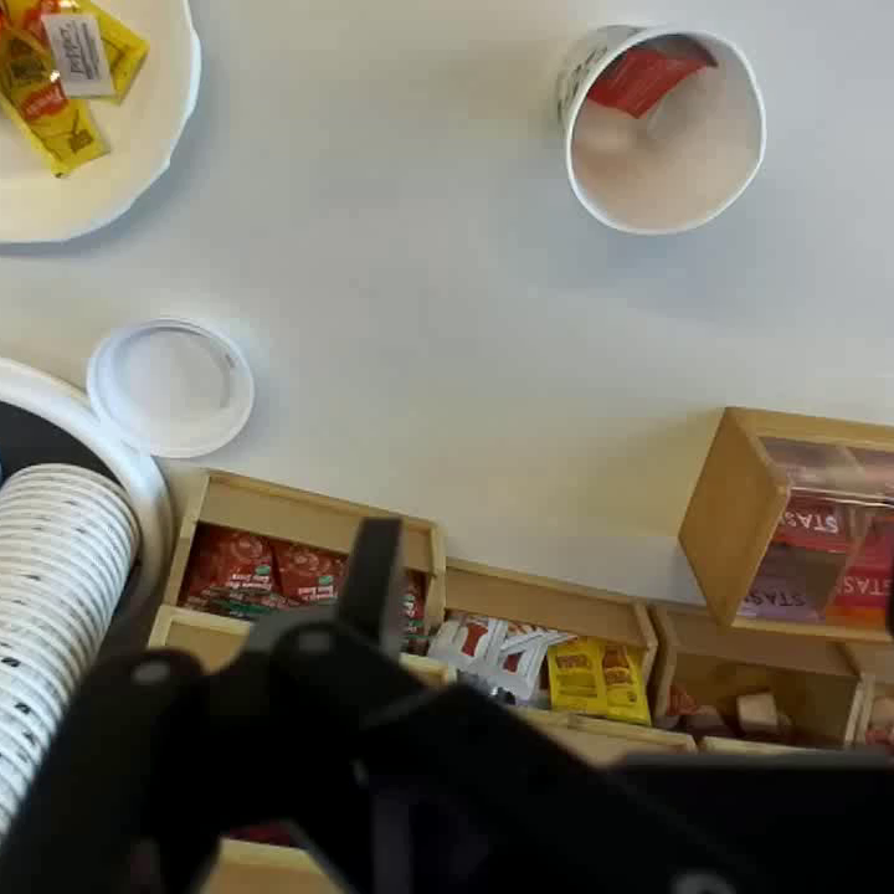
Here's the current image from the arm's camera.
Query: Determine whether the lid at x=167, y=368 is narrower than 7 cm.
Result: No
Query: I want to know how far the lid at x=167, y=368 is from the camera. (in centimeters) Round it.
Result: The depth is 54 cm.
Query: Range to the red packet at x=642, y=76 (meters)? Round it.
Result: The red packet at x=642, y=76 sits about 0.44 m away.
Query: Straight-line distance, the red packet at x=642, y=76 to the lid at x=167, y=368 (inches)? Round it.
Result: My estimate is 12 in.
